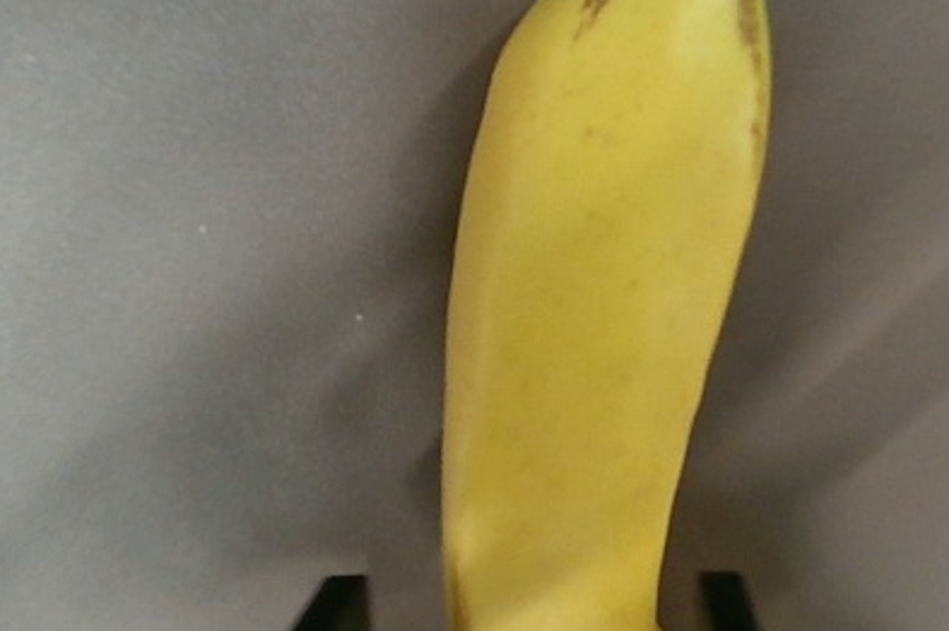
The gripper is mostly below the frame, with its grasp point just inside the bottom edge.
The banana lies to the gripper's right.
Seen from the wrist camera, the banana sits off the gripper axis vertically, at 6 cm up.
